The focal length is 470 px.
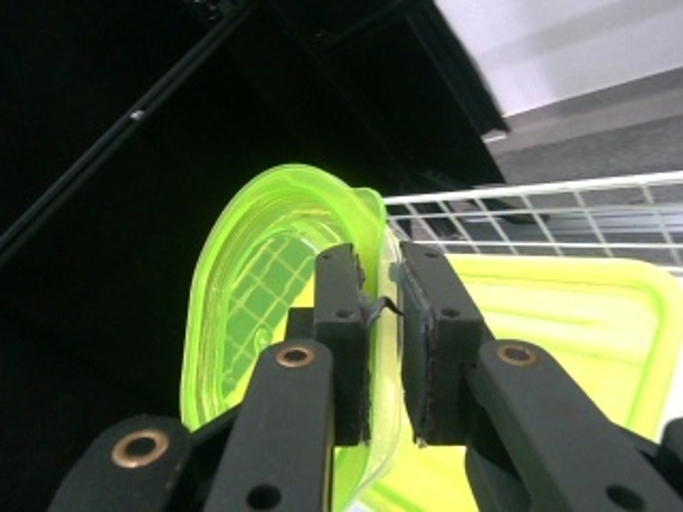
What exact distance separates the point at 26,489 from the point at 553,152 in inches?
70.57

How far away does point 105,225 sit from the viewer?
42.83 inches

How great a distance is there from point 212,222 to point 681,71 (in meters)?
1.49

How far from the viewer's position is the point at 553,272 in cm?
17.7

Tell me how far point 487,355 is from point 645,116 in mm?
1731

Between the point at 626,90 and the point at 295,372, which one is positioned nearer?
the point at 295,372

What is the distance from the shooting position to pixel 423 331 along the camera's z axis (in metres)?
0.09

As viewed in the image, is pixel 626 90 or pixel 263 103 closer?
pixel 263 103

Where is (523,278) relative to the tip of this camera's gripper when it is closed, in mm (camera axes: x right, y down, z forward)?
(66, 3, 75)

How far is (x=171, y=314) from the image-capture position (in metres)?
1.21

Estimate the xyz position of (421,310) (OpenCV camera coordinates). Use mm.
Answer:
(15, 10, 88)

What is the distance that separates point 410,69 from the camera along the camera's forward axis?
4.262 ft

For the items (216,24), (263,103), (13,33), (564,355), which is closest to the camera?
(564,355)

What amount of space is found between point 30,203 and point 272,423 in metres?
1.15

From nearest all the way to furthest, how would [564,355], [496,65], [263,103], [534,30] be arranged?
1. [564,355]
2. [263,103]
3. [534,30]
4. [496,65]

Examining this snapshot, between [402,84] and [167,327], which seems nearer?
[167,327]

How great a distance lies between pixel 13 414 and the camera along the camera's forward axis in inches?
39.48

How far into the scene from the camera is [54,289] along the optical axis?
3.388ft

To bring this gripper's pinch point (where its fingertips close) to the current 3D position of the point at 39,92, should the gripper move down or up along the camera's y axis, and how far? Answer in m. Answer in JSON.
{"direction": "up", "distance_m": 0.359}

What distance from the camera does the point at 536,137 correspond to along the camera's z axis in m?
1.73

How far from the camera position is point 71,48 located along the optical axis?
1022mm

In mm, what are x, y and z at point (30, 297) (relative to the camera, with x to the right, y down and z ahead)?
(-682, 92, 1004)

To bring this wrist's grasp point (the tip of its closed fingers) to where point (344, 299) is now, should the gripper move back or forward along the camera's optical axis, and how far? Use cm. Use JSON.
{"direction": "back", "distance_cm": 2.2}

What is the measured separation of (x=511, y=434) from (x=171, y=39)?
1.31 m

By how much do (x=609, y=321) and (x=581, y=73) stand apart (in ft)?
5.70

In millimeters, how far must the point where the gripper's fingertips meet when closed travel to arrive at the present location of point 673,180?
128

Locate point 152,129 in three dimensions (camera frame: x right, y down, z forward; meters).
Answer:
(-0.464, -0.311, 1.129)
